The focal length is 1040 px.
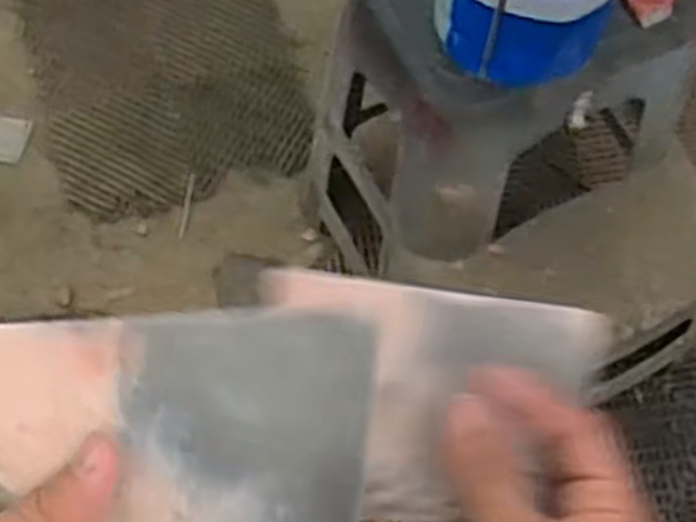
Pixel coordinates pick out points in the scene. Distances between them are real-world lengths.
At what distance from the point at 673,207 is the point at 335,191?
456 mm

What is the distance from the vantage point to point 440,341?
42.8cm

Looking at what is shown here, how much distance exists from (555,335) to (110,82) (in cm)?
137.5

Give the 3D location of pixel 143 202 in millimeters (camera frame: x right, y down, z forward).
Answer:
(-315, -90, 1598)

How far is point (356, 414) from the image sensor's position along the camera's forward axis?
34.2 cm

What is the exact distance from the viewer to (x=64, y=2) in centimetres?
169.6

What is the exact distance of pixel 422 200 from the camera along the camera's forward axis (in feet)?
3.798

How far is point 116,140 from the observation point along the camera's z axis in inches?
63.91

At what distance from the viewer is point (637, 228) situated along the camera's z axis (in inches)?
49.46

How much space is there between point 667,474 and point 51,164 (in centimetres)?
104.5

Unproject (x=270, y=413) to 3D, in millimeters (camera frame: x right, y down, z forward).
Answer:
(-26, 50, 342)

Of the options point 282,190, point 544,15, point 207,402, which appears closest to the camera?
point 207,402

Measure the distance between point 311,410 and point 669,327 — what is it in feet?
3.325

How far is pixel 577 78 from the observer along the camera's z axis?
3.395ft

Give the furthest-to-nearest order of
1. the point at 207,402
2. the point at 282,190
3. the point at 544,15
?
1. the point at 282,190
2. the point at 544,15
3. the point at 207,402

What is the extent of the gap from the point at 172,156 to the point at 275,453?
1.294 m

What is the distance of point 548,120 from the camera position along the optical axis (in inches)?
41.97

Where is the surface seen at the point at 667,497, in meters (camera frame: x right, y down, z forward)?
(0.447, 0.332, 1.461)

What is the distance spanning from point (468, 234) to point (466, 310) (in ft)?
2.600

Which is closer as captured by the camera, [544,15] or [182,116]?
[544,15]

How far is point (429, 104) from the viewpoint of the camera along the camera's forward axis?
100.3cm
